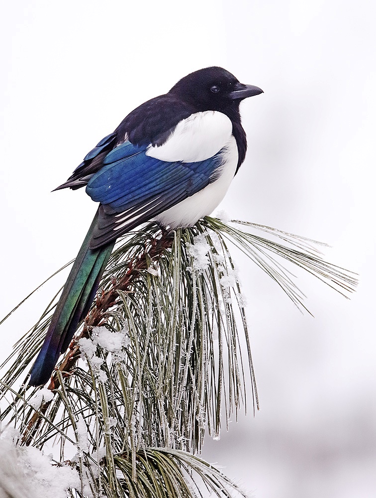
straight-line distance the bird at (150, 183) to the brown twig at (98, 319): 196 millimeters
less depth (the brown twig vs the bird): the brown twig
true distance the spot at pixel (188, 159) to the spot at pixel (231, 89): 143 millimeters
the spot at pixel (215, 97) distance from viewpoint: 1100 millimeters
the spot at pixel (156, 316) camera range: 822 millimeters
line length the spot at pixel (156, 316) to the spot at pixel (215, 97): 372 millimeters
